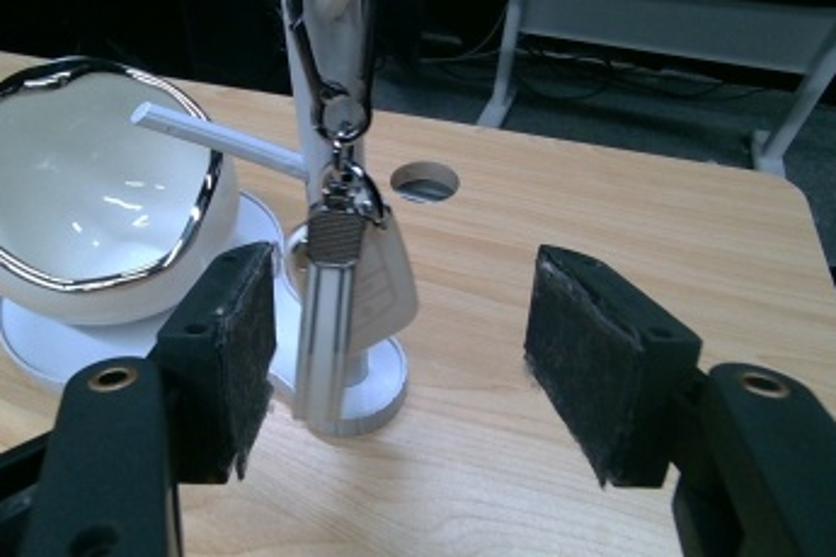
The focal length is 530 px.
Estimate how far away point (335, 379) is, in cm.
16.7
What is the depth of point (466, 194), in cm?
37.2
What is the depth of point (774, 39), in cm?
128.3
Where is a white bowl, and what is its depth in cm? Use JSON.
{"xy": [90, 204], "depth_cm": 30.3}
